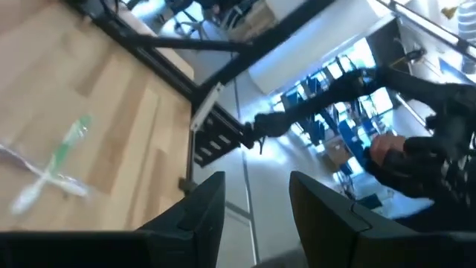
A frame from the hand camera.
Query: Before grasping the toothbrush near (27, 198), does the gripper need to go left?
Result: Yes.
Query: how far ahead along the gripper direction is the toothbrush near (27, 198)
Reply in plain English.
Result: To be level with the toothbrush near (27, 198), the gripper must still advance 5.4 in.
